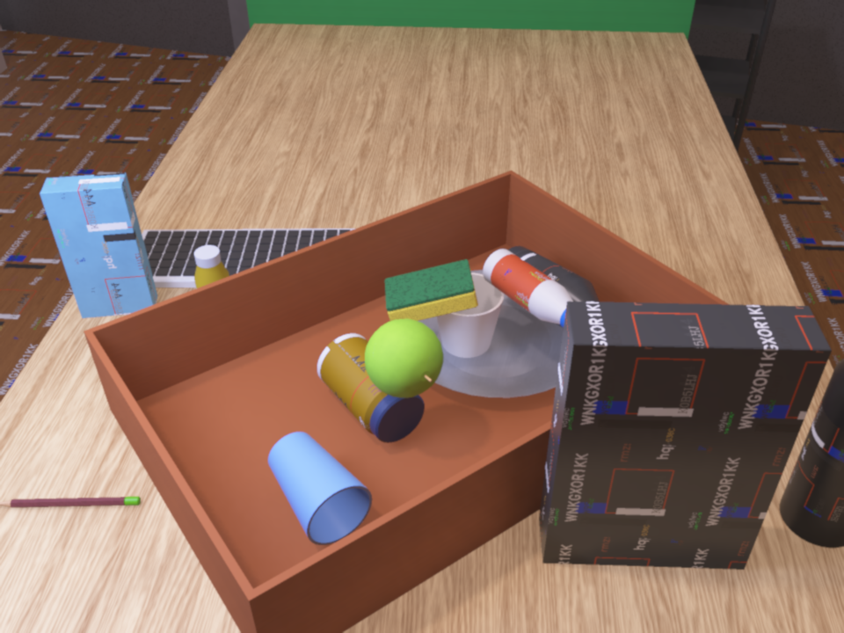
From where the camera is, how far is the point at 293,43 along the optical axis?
6.120 feet

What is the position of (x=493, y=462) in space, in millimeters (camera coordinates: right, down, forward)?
(65, 131, 755)

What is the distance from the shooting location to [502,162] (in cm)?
143.3

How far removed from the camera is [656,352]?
0.63 metres

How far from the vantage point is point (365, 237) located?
106.2 centimetres

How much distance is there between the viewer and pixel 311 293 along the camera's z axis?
41.61 inches

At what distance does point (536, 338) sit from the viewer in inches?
41.74

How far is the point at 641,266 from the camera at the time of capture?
1013mm

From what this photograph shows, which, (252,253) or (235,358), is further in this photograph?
(252,253)

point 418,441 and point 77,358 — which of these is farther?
point 77,358

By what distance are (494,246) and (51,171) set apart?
2075 mm

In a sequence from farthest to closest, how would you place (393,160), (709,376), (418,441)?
(393,160) > (418,441) > (709,376)

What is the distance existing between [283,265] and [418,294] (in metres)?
0.17

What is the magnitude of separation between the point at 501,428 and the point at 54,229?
0.59 meters

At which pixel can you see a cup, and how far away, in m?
(472, 328), 0.990 m

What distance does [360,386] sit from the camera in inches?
35.81

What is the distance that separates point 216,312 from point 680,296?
1.784 ft

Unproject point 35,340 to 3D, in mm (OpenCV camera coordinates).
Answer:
(-969, 61, 2095)

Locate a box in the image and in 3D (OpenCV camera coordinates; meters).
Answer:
(100, 243), at (-0.400, -0.091, 1.041)
